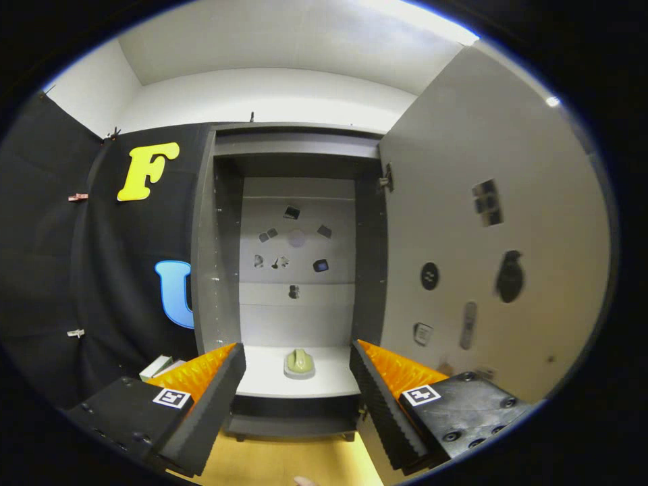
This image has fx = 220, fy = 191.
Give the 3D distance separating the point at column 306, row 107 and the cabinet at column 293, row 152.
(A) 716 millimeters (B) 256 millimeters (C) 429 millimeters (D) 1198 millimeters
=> A
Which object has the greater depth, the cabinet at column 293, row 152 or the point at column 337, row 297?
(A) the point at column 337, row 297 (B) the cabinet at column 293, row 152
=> A
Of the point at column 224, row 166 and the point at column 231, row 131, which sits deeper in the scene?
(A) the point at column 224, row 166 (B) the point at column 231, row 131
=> A
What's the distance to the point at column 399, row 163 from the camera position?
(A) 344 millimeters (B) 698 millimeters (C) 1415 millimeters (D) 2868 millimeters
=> A
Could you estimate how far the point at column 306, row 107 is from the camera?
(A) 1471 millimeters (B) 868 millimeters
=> B
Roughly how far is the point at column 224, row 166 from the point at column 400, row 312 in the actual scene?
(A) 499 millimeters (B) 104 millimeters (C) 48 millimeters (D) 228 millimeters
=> A
